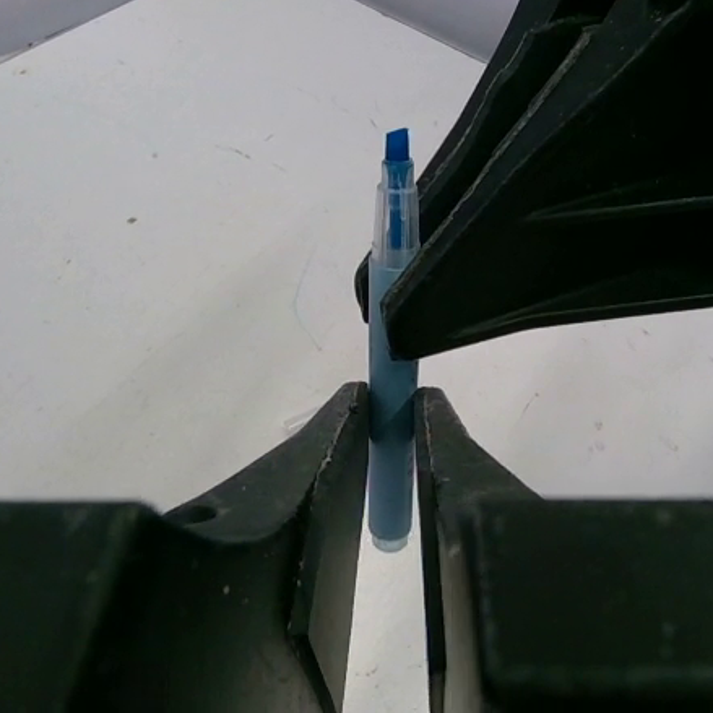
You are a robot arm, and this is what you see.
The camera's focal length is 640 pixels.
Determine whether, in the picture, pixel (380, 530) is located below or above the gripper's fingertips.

Below.

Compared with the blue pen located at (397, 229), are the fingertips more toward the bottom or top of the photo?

Bottom.

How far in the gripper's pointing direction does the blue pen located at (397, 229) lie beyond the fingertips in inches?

0.6 inches.

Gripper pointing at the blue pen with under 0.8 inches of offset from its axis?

No.

